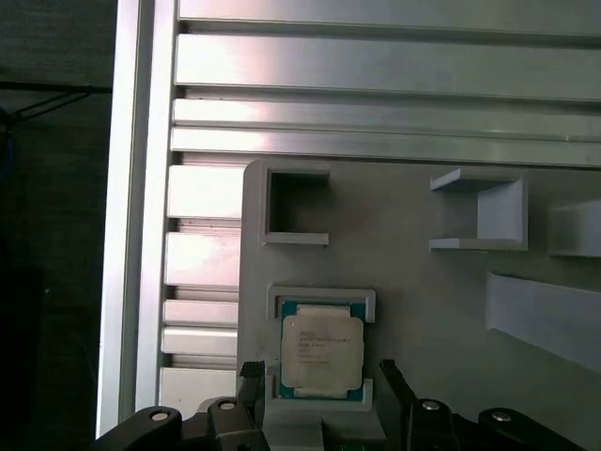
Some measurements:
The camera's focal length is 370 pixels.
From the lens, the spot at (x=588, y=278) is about 21.2 cm away.
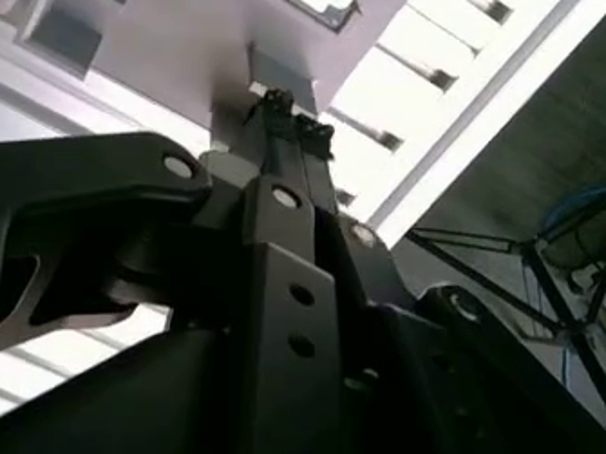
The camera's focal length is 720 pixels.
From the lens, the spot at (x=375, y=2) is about 32.0 cm away.
